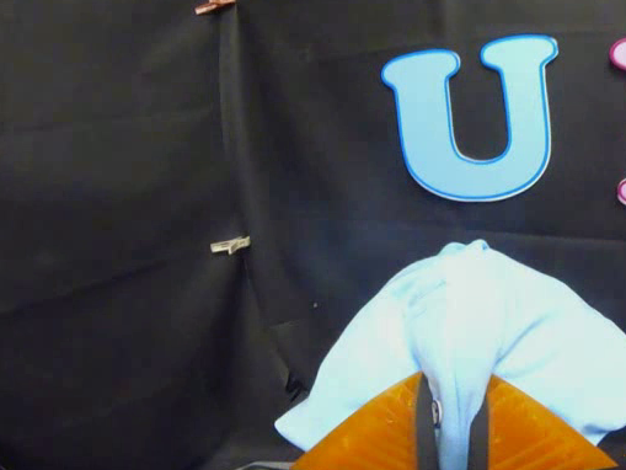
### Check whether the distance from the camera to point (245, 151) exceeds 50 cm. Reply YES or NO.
YES.

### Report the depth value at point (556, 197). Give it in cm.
57.0

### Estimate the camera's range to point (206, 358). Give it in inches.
42.1

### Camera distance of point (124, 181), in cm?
88.2

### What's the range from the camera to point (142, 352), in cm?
94.3

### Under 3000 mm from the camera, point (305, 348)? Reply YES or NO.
YES.

